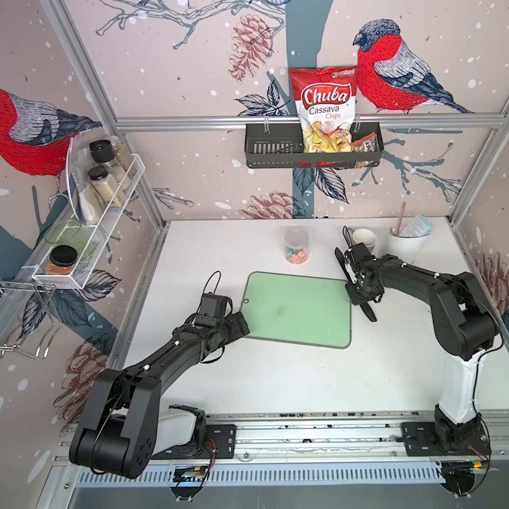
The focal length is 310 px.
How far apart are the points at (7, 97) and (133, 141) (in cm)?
38.0
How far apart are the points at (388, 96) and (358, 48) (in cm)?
17.0
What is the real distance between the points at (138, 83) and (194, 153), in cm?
25.6
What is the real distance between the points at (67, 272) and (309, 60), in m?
0.79
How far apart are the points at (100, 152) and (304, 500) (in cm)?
96.4
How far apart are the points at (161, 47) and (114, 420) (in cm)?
84.7
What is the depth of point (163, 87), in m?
0.88
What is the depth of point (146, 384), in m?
0.44
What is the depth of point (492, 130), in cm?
98.3
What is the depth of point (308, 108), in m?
0.82
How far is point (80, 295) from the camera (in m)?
0.83
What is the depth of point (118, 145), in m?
0.86
